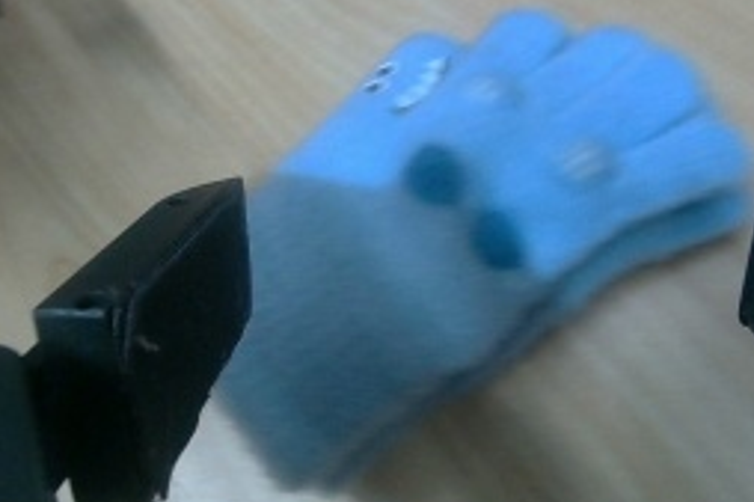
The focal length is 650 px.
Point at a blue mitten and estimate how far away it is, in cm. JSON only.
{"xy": [526, 161], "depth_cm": 14.1}
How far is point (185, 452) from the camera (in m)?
0.143
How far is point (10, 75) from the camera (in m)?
0.206
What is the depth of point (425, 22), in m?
0.196
